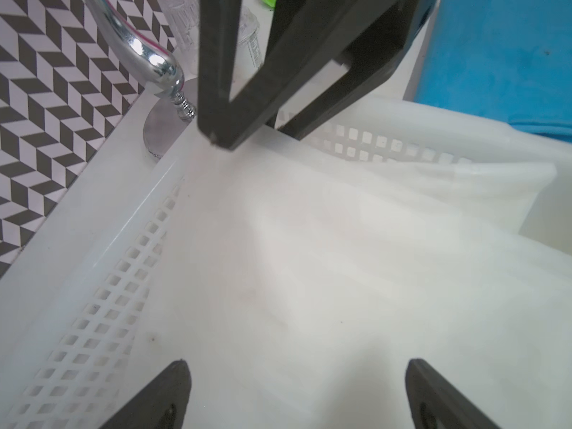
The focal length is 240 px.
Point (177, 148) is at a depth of 19 centimeters.
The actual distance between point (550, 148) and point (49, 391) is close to 32 centimeters.
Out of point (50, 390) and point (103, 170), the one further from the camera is point (103, 170).
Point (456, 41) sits 28 centimeters from the camera.
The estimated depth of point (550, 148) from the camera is 13 centimeters.
